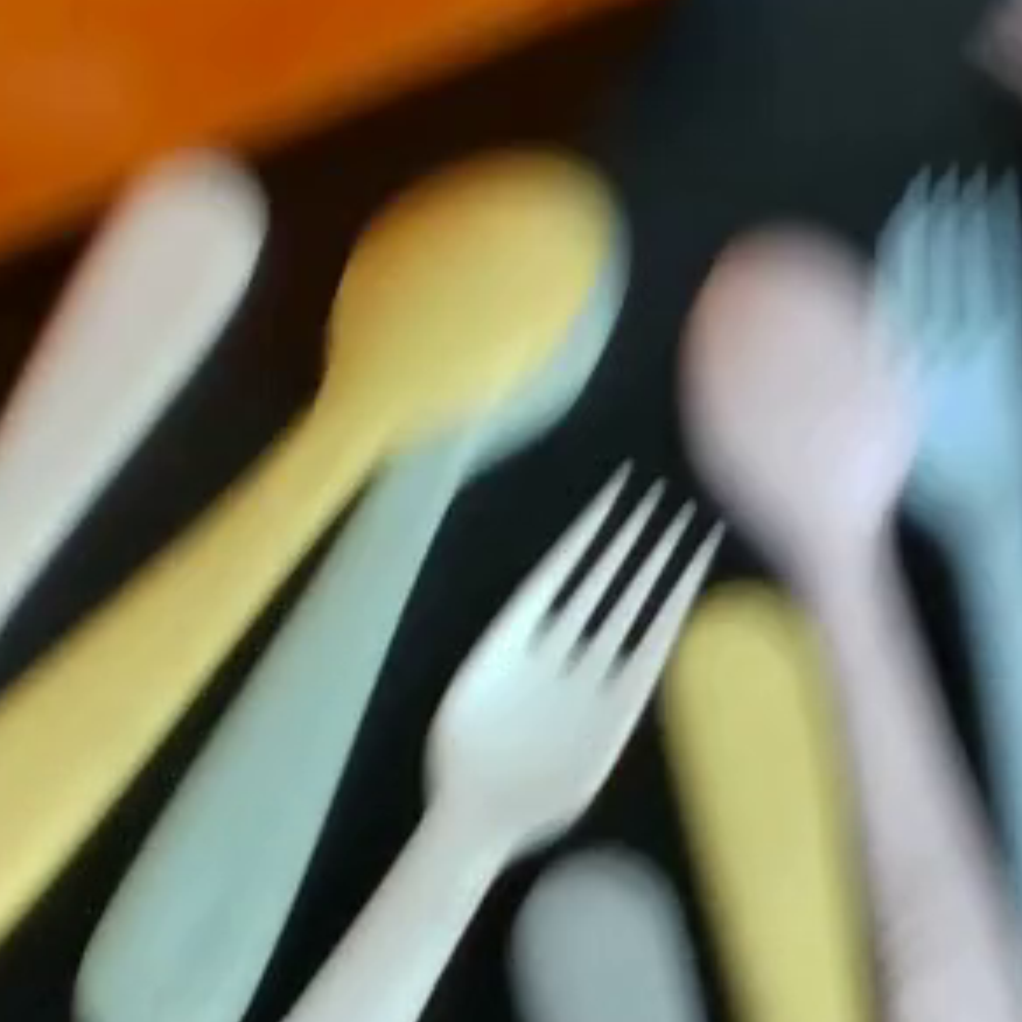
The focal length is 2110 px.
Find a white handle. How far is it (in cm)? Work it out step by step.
Pixel: (169, 260)
Edges: (16, 385), (131, 451)
Span in pixels = sqrt((131 - 16)**2 + (451 - 385)**2) = 133 px
Real span ~ 2.0 cm
Depth = focal length * real span / span in pixels = 2110 * 2.0 / 133 = 31.7 cm
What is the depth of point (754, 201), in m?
0.36
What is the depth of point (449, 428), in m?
0.33
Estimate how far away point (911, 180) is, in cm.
37.1
